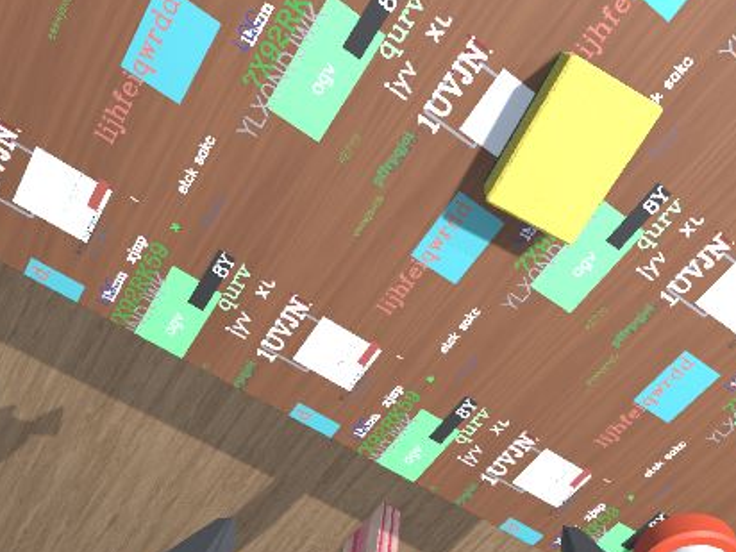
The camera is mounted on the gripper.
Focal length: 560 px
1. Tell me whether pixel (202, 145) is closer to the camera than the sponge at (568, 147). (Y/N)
N
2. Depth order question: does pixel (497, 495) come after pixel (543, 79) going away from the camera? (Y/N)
Y
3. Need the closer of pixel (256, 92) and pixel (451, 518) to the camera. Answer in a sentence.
Pixel (256, 92) is nearer the lens.
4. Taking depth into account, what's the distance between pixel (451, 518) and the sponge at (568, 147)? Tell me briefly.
approx 164.5 centimeters
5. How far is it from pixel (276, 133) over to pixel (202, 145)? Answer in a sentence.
I'd say 4.6 centimeters.
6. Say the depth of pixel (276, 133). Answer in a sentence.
It's 35.1 centimeters away.
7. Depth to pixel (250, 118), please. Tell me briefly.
Roughly 34.9 centimeters from the viewpoint.
